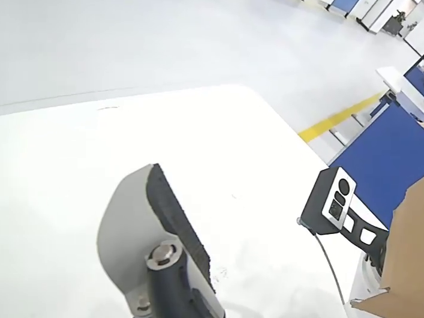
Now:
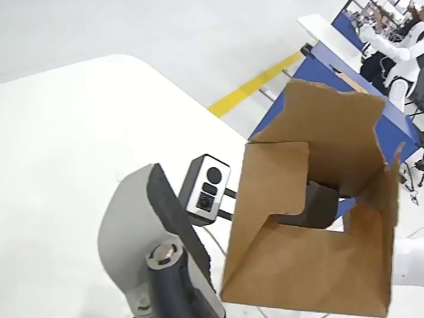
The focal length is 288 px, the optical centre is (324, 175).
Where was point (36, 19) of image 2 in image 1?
[154, 48]
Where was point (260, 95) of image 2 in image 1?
[330, 135]
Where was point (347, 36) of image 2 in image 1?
[419, 89]
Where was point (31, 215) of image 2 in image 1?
hidden
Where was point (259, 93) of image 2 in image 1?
[329, 133]
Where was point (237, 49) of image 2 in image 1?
[312, 91]
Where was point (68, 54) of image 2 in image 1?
[175, 80]
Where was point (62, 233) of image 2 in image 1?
hidden
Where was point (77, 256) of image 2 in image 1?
hidden
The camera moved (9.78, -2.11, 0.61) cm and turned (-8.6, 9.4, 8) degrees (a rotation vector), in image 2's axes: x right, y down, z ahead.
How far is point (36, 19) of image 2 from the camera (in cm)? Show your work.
Match in image 1: (154, 48)
Lens distortion: too large to triangulate
Estimated depth ≈ 139.0 cm
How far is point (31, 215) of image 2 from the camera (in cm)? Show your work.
Match in image 1: hidden, so can't triangulate
Estimated depth ≈ 33.2 cm
